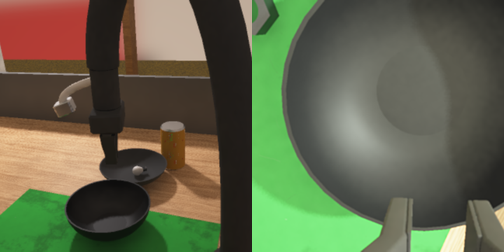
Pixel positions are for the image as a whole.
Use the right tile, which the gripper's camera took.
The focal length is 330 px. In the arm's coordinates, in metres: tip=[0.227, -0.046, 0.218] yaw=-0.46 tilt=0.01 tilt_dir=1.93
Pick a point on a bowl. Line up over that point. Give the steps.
Bowl: at (423, 103)
Going straight down, the gripper lands at: (428, 114)
Error right in the image ~ -0.004 m
Error up in the image ~ 0.009 m
Image right, in the arm's axes = (cos(yaw), sin(yaw)) = (cos(-0.46), sin(-0.46)) = (0.896, -0.444)
Image up, in the arm's axes = (-sin(yaw), cos(yaw)) = (0.444, 0.896)
Move = error right * image right + error up * image up = -0.004 * (0.896, -0.444) + 0.009 * (0.444, 0.896) = (0.000, 0.010) m
Target = tip + move = (0.227, -0.046) + (0.000, 0.010) = (0.227, -0.036) m
Length of the move = sqrt(0.000**2 + 0.010**2) = 0.010 m
Lined up before moving (within 0.02 m)? 0.010 < 0.02, so yes
